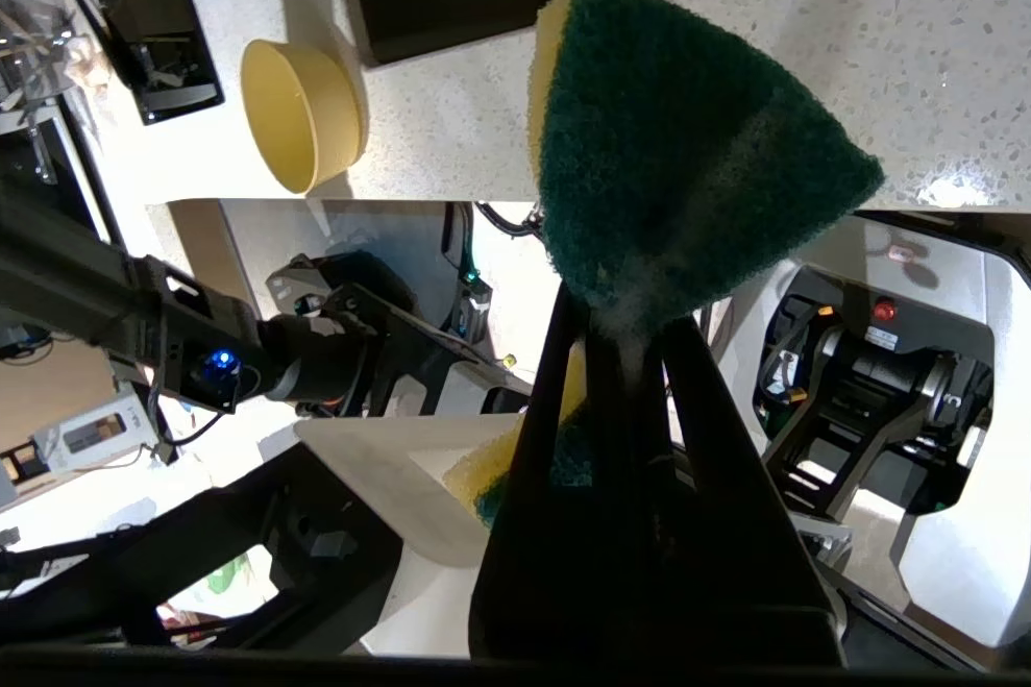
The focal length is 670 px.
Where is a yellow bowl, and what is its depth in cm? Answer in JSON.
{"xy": [280, 75], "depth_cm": 54.0}
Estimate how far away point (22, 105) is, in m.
1.069
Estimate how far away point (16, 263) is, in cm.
41.7
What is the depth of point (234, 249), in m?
3.345
